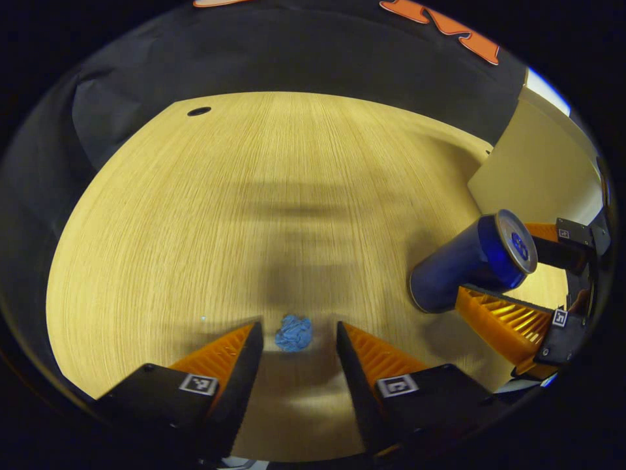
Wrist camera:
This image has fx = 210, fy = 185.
Q1. Estimate the camera's range to the spot at pixel <373, 132>. Report lengths in cm. A rough figure will do.
A1. 30 cm.

Q2. Work out how far the spot at pixel <319, 319> is from the camera's viewpoint. Report lengths in cm. A rough figure will do.
A2. 14 cm.

Q3. Find the distance between the spot at pixel <161, 303> and the camera. Report lengths in cm. A rough figure will do.
A3. 12 cm.

Q4. What's the as-the-crow-flies distance from the spot at pixel <161, 303> to the spot at pixel <252, 233>, in cm? A rough figure will do.
A4. 10 cm.

